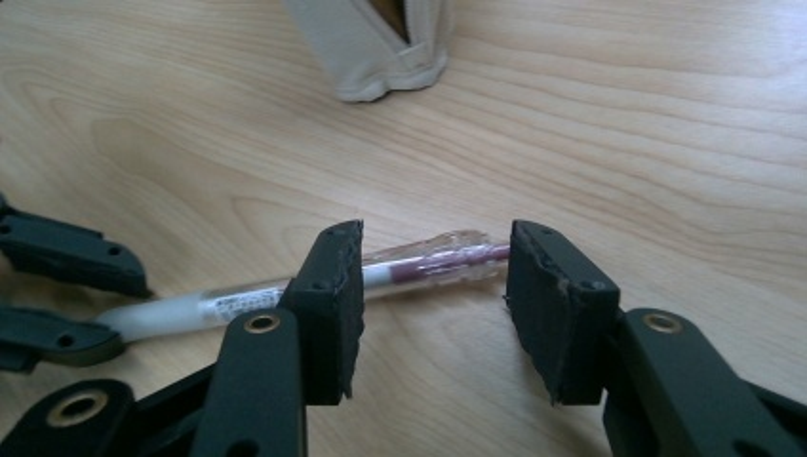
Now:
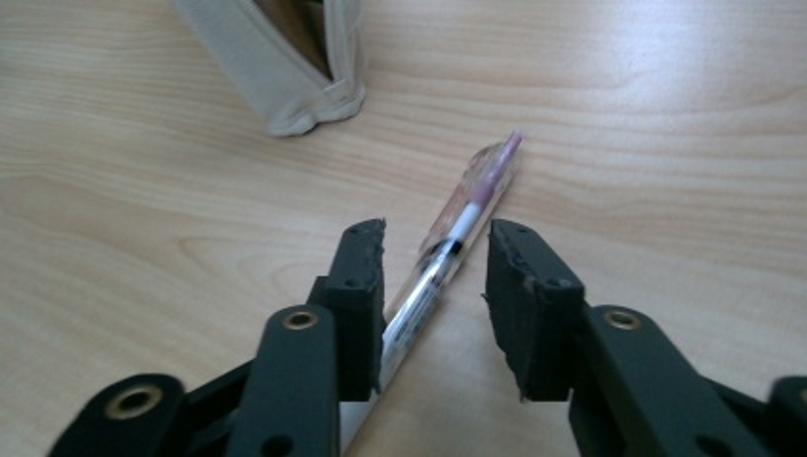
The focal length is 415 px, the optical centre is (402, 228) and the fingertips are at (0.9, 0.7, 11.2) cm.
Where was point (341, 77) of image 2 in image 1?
[419, 41]
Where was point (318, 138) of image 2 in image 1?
[387, 107]
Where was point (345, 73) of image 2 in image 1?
[424, 37]
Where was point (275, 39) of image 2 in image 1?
out of view
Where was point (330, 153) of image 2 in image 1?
[396, 125]
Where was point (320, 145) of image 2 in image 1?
[388, 115]
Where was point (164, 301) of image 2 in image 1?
[207, 258]
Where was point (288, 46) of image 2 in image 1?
[365, 2]
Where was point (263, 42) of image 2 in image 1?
out of view
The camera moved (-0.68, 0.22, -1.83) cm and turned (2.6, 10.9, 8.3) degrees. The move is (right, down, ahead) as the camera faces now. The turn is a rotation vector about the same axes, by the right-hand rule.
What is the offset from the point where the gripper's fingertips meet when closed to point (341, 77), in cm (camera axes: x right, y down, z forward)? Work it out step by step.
In image 1: (419, 41)
Lens distortion: small
Corrected for the turn = (419, 41) rotated by (-2.6, -10.9, -8.3) degrees = (314, 66)
Parallax in x = 314 - 341 = -27 px
Pixels from centre = 314 - 402 = -88 px
Depth = (focal length × move right - pixels from centre × move ahead) / parallax = (415 × (-0.68) - (-88) × (-1.83)) / (-27) = (-282.2 - 161.04) / (-27) = -443.24 / (-27) = 16.4 cm
Right of the camera = (x - centre x) × depth / focal length = (341 - 402) × 16.4 / 415 = -2.4 cm
Down from the camera = (y - centre y) × depth / focal length = (77 - 228) × 16.4 / 415 = -6.0 cm
Offset = (right, down, depth) - fingertips = (-2.4, -6.0, 16.4) - (0.9, 0.7, 11.2) = (-3.3, -6.7, 5.2) cm
Between the fingers? no
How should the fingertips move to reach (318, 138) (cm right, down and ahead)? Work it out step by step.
In image 1: (387, 107)
Lens distortion: small
Corrected for the turn = (387, 107) rotated by (-2.6, -10.9, -8.3) degrees = (291, 133)
Parallax in x = 291 - 318 = -27 px
Pixels from centre = 291 - 402 = -111 px
Depth = (focal length × move right - pixels from centre × move ahead) / parallax = (415 × (-0.68) - (-111) × (-1.83)) / (-27) = (-282.2 - 203.13) / (-27) = -485.33 / (-27) = 18.0 cm
Right of the camera = (x - centre x) × depth / focal length = (318 - 402) × 18.0 / 415 = -3.6 cm
Down from the camera = (y - centre y) × depth / focal length = (138 - 228) × 18.0 / 415 = -3.9 cm
Offset = (right, down, depth) - fingertips = (-3.6, -3.9, 18.0) - (0.9, 0.7, 11.2) = (-4.5, -4.6, 6.8) cm
Between the fingers? no
